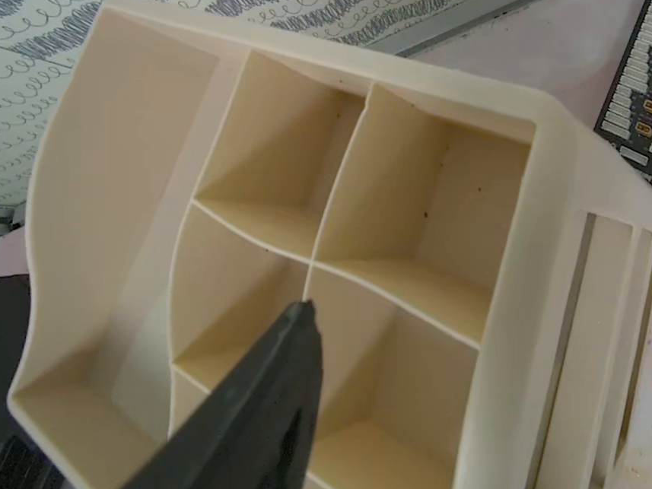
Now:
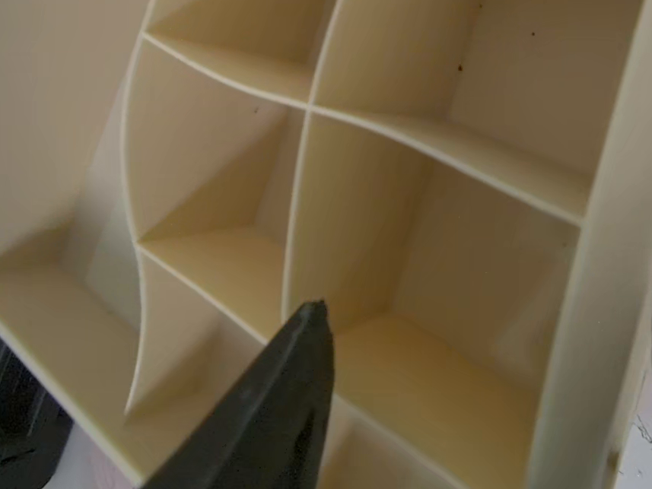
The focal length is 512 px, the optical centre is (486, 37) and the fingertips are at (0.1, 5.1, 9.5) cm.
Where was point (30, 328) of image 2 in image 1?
[70, 443]
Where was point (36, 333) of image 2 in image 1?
[75, 447]
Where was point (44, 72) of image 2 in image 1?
[97, 214]
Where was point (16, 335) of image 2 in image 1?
[59, 449]
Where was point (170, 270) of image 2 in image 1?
[197, 384]
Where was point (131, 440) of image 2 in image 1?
out of view
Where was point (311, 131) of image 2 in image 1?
[312, 280]
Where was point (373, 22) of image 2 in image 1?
[364, 193]
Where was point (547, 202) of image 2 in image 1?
[461, 333]
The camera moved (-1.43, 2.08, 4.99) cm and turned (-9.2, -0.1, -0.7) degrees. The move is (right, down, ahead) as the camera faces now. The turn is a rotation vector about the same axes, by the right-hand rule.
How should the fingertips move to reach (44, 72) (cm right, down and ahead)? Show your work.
Same point in image 1: (97, 214)
Lens distortion: small
Corrected for the turn = (97, 214) rotated by (9.2, 0.1, 0.7) degrees = (112, 121)
Shift in x = 112 - 44 = 68 px
Pixels from centre = 112 - 486 = -374 px
Depth = (focal length * move right - pixels from centre * move ahead) / shift = (512 * (-1.43) - (-374) * 4.99) / 68 = (-732.16 - (-1866.26)) / 68 = 1134.1 / 68 = 16.7 cm
Right of the camera = (x - centre x) * depth / focal length = (44 - 486) * 16.7 / 512 = -14.4 cm
Down from the camera = (y - centre y) * depth / focal length = (72 - 37) * 16.7 / 512 = 1.1 cm
Offset = (right, down, depth) - fingertips = (-14.4, 1.1, 16.7) - (0.1, 5.1, 9.5) = (-14.5, -4.0, 7.2) cm
Would closing now pinch that exact spot? no
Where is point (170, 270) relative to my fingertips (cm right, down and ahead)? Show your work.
Same point in image 1: (197, 384)
Lens distortion: small
Corrected for the turn = (197, 384) rotated by (9.2, 0.1, 0.7) degrees = (220, 272)
Shift in x = 220 - 170 = 50 px
Pixels from centre = 220 - 486 = -266 px
Depth = (focal length * move right - pixels from centre * move ahead) / shift = (512 * (-1.43) - (-266) * 4.99) / 50 = (-732.16 - (-1327.34)) / 50 = 595.18 / 50 = 11.9 cm
Right of the camera ~ -7.3 cm
Down from the camera ~ 5.1 cm
Offset = (right, down, depth) - fingertips = (-7.3, 5.1, 11.9) - (0.1, 5.1, 9.5) = (-7.4, 0.0, 2.4) cm
Would closing now pinch that exact spot? no
